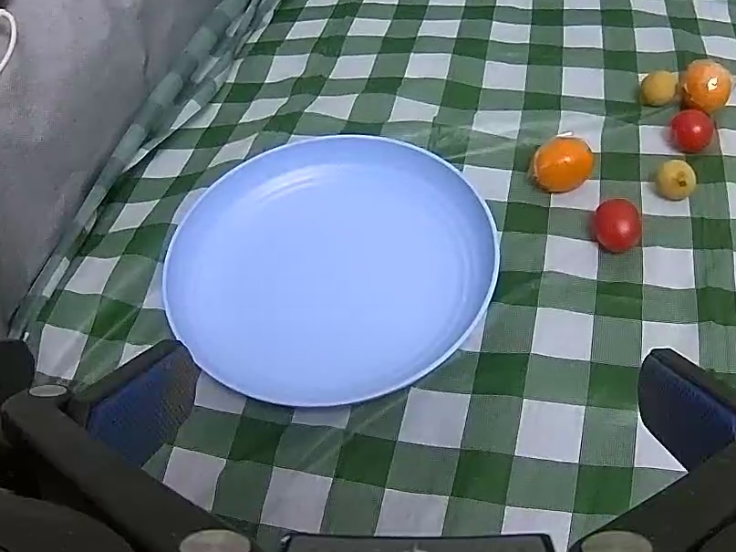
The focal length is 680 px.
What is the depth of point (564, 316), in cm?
37.0
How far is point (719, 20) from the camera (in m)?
0.550
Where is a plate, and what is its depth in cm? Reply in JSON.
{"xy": [333, 273], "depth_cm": 40.2}
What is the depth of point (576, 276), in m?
0.390
